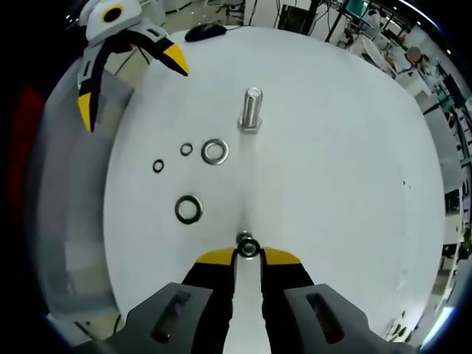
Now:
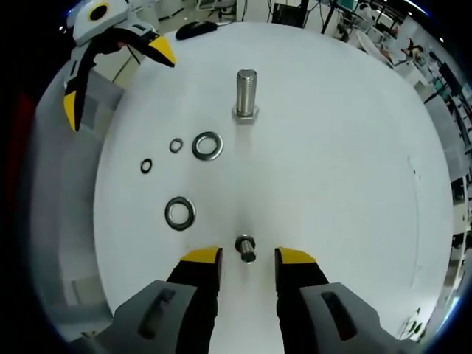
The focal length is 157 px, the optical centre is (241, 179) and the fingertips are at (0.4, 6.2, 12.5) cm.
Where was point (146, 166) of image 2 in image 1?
[158, 166]
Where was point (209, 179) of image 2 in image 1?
[215, 181]
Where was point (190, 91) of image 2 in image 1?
[199, 99]
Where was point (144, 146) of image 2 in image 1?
[155, 147]
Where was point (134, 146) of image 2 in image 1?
[145, 146]
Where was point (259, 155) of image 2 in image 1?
[260, 162]
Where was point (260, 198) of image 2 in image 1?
[260, 200]
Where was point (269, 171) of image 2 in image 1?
[268, 177]
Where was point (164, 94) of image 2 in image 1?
[175, 99]
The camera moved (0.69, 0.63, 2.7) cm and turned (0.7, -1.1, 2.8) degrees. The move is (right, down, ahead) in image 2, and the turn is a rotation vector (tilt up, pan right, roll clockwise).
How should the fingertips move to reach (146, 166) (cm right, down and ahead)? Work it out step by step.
Match in image 1: (158, 166)
Lens distortion: too large to triangulate
Depth by eye ≈ 16.9 cm
Right of the camera ≈ -11.9 cm
Down from the camera ≈ -1.6 cm
Offset = (right, down, depth) - fingertips = (-11.9, -1.6, 16.9) - (0.4, 6.2, 12.5) = (-12.3, -7.8, 4.4) cm
Would closing now pinch that exact spot? no
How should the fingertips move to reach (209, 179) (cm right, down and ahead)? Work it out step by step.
Match in image 1: (215, 181)
Lens distortion: small
Corrected for the turn = (215, 181) rotated by (-0.7, 1.1, -2.8) degrees = (218, 184)
Parallax in x = 218 - 209 = 9 px, too small to triangulate
Depth by eye ≈ 16.5 cm
Right of the camera = (x - centre x) × depth / focal length = (209 - 241) × 16.5 / 157 = -3.4 cm
Down from the camera = (y - centre y) × depth / focal length = (179 - 179) × 16.5 / 157 = 0.0 cm
Offset = (right, down, depth) - fingertips = (-3.4, 0.0, 16.5) - (0.4, 6.2, 12.5) = (-3.8, -6.2, 4.0) cm
Would closing now pinch that exact spot? no
